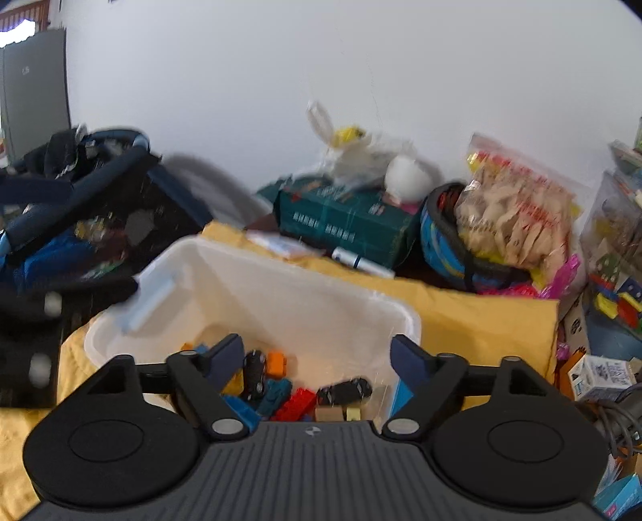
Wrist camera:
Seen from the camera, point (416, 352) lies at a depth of 10 centimeters.
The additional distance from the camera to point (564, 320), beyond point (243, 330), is 7 centimeters.
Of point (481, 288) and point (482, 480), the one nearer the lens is point (482, 480).
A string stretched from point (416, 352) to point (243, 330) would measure 29 centimeters.
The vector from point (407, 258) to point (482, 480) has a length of 49 centimeters.
